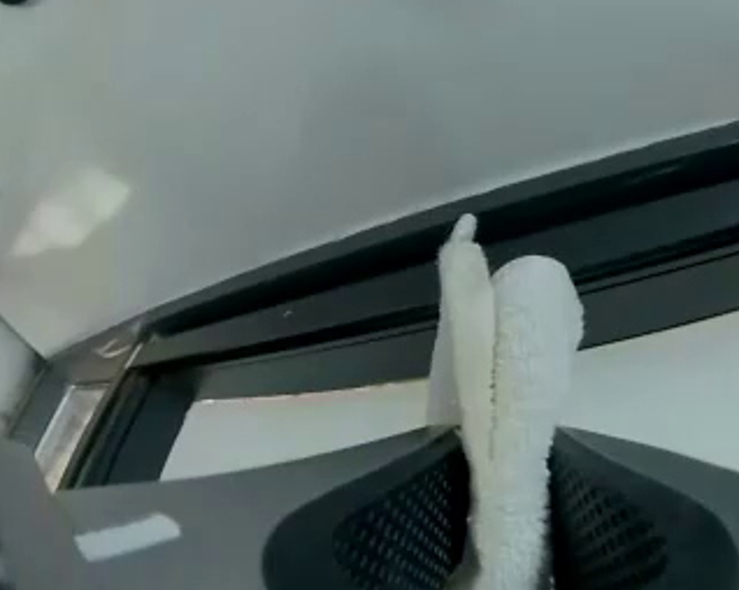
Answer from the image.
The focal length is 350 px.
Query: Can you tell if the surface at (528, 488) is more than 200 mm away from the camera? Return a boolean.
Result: false
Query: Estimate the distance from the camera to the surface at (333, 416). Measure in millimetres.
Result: 280 mm
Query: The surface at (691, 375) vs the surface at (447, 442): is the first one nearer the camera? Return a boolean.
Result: false
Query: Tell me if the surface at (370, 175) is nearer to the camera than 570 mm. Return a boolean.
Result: true
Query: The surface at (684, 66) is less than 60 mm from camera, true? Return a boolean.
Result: false
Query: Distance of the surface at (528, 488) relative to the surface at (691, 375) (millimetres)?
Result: 130 mm
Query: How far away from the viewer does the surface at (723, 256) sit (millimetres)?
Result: 116 mm
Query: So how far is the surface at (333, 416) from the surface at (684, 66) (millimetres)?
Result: 336 mm
